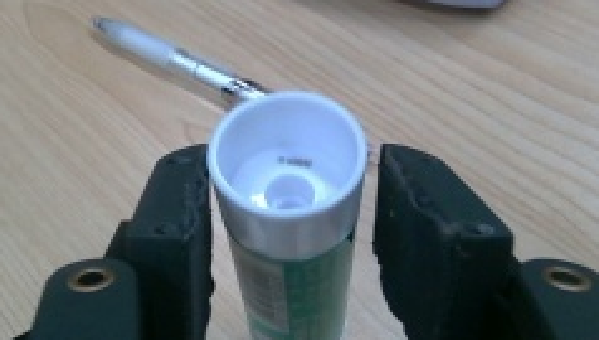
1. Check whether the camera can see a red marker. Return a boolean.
False
2. Point to the small upright glue stick.
<290, 258>
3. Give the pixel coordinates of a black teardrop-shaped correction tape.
Not in view.
